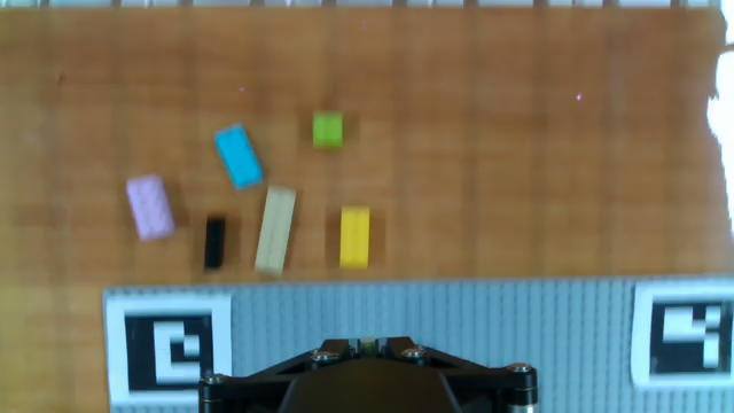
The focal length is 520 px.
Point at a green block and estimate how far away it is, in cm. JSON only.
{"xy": [327, 119], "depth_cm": 28.5}
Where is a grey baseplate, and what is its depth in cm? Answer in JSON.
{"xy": [554, 325], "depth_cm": 30.0}
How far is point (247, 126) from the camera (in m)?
0.29
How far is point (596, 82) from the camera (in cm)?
29.0
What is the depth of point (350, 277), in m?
0.30
